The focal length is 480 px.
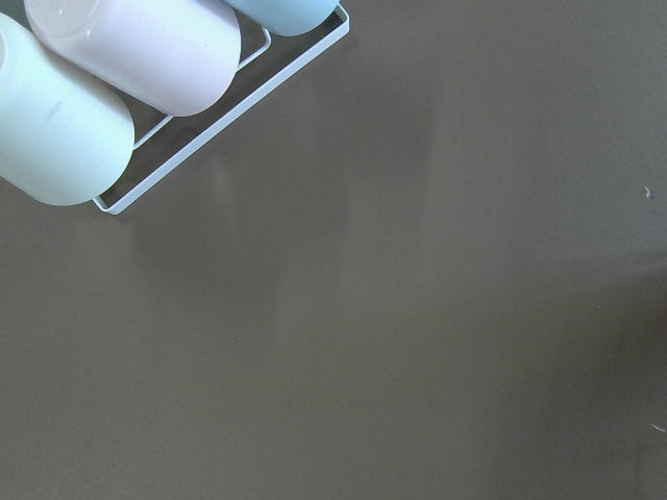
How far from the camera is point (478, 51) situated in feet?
1.189

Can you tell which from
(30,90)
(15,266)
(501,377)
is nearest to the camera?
(30,90)

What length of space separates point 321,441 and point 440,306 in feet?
0.413

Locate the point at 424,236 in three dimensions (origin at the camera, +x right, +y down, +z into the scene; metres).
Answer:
(0.065, -0.011, 0.350)

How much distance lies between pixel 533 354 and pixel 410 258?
4.25 inches

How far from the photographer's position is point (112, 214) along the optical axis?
0.359 meters

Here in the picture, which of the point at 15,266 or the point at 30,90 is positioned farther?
the point at 15,266

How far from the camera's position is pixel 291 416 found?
1.120ft

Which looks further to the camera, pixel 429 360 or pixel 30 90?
pixel 429 360

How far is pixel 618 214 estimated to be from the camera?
1.134ft

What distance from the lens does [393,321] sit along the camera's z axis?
34.5cm

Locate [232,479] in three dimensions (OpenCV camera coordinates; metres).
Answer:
(-0.071, 0.159, 0.339)

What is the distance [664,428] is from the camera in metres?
0.330

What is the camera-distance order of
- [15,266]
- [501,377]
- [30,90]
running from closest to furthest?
[30,90]
[501,377]
[15,266]

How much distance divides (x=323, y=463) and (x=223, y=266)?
0.512 ft

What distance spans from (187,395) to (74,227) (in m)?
0.151

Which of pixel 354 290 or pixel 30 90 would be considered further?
pixel 354 290

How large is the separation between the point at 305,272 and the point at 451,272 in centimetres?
10.5

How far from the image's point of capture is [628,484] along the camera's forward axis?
32.7 centimetres

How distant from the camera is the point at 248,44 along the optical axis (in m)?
0.365

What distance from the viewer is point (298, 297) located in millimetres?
350

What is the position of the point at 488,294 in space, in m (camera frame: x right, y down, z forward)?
(0.109, 0.029, 0.344)

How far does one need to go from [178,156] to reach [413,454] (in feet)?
0.889
